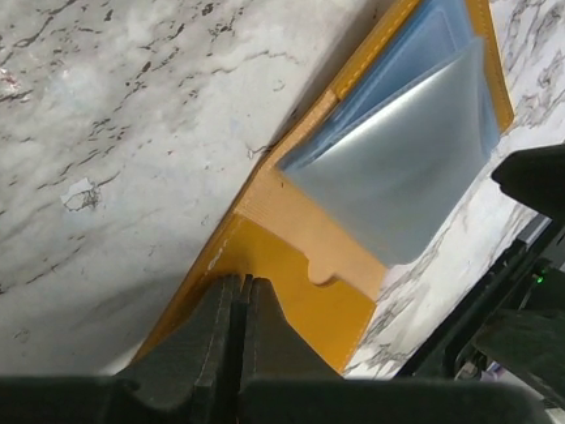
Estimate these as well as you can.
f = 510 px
Next, the distance between the surface at (439, 30) and the surface at (333, 166).
1) 8.2 inches
2) 2.0 inches
3) 16.5 inches
4) 4.1 inches
Answer: 2
Next, the distance between the surface at (231, 277) and the surface at (200, 16).
1) 2.8 inches
2) 12.0 inches
3) 5.8 inches
4) 1.3 inches
Answer: 1
Next, the distance between the surface at (149, 94) and the surface at (138, 102).
Answer: 0.1 inches
Checking: how far is the surface at (200, 16) from my camera right now?
1) 4.5 inches
2) 8.4 inches
Answer: 1
